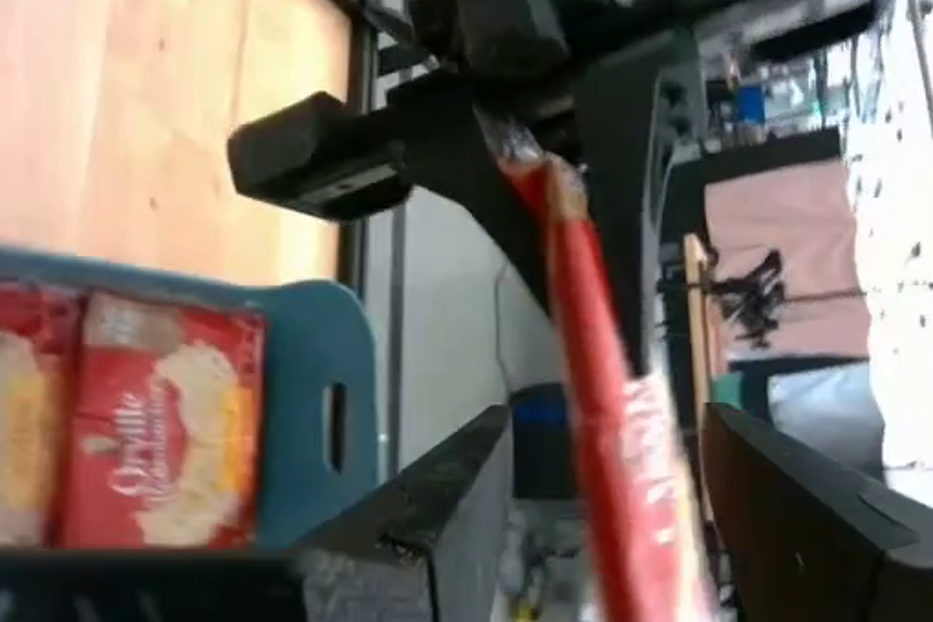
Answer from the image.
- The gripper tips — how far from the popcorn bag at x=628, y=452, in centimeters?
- 1.8 centimeters
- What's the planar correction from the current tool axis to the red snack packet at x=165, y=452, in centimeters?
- left by 21.8 centimeters, down by 12.2 centimeters
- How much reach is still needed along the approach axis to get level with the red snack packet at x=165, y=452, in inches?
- 7.1 inches
